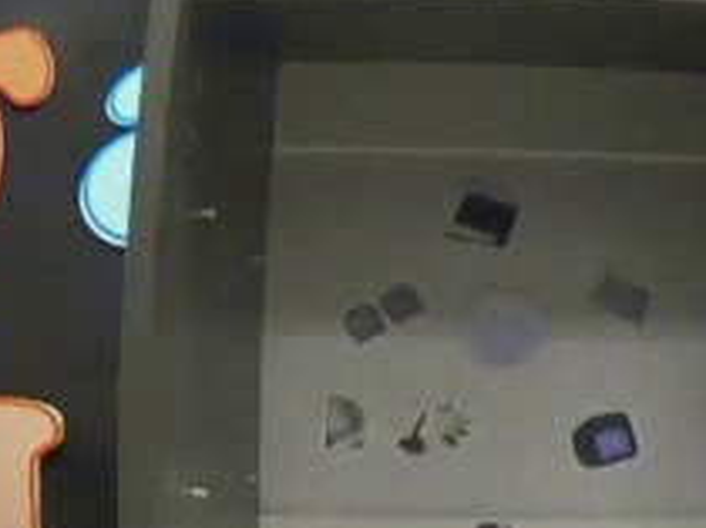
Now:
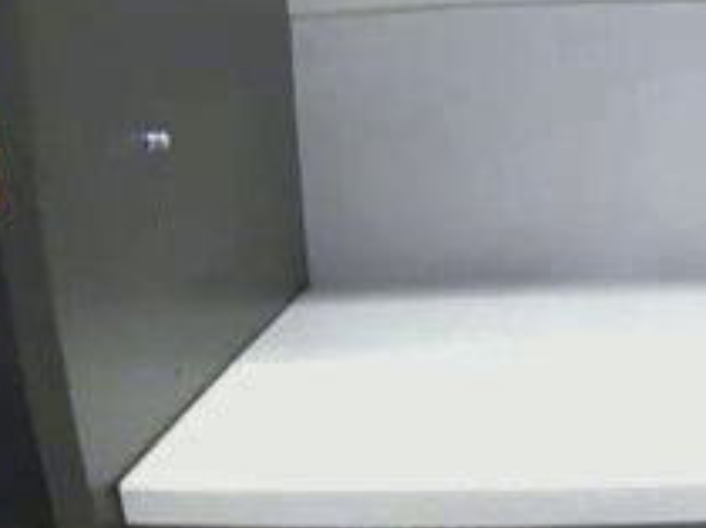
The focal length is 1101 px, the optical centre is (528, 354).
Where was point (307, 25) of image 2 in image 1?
out of view
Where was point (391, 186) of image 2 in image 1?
out of view
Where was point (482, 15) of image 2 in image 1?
out of view
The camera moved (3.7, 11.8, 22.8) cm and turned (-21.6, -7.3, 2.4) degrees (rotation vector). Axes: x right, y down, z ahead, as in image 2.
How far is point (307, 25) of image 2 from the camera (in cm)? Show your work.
Match in image 1: out of view, so can't triangulate
Depth ≈ 53.2 cm
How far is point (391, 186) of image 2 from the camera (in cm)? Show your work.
Match in image 1: out of view, so can't triangulate
Depth ≈ 56.1 cm
